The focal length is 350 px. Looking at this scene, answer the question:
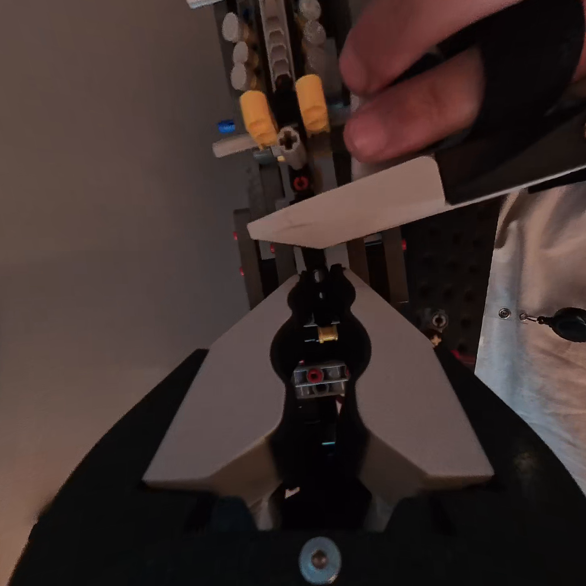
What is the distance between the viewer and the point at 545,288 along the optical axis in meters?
0.28

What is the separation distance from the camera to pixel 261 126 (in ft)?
0.38

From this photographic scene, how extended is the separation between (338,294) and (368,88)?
0.210 feet

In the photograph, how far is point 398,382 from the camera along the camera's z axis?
0.268 feet

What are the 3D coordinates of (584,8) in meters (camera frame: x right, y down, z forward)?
(0.069, -0.067, 0.081)

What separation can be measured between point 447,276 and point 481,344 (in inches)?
4.36

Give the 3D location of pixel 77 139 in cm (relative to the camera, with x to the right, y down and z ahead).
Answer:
(-10.6, -7.5, 19.1)

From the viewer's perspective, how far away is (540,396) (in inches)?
11.45

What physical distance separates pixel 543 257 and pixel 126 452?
33.1cm

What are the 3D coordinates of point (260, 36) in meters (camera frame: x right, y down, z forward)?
(-0.010, -0.086, 0.126)

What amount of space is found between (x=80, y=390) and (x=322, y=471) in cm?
14.0

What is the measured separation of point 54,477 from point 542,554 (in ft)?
0.76

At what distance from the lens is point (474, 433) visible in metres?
0.07

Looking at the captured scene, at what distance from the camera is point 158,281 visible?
0.21m

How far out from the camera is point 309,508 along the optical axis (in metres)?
0.15

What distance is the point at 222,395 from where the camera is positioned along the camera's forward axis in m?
0.08

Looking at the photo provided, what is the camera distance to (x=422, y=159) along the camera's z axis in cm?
9.4
